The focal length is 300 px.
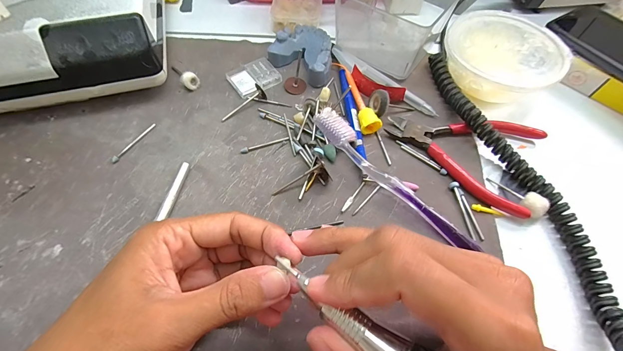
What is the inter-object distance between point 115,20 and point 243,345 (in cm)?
25.7

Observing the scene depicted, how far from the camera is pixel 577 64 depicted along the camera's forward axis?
0.291 m

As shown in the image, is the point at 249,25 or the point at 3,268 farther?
the point at 249,25

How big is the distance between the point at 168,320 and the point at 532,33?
1.206 ft

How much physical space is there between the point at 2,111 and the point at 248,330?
27.7 centimetres

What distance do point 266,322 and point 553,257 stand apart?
0.209 meters

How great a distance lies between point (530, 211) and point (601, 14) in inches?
12.94

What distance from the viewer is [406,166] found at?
255 millimetres

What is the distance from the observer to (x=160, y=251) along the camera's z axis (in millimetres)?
152

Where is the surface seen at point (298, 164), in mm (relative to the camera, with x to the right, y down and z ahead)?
(-11, -9, 253)

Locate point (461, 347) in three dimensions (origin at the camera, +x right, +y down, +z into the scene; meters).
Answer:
(0.051, 0.059, 0.104)

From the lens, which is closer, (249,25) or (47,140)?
(47,140)

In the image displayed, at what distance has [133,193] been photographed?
0.773 ft

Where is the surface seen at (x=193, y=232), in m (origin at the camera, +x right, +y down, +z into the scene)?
(-0.062, 0.030, 0.161)

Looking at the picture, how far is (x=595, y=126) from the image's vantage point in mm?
289

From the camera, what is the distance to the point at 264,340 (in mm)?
187

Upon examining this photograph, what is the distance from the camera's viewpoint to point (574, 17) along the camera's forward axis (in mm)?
385

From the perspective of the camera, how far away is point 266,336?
189 mm

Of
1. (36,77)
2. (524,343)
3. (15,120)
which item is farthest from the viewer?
(15,120)

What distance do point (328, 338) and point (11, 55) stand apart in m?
0.295

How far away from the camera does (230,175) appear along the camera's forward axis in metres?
0.247

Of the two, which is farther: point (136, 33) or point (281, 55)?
point (281, 55)

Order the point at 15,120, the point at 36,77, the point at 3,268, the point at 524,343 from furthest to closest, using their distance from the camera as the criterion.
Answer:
the point at 15,120, the point at 36,77, the point at 3,268, the point at 524,343
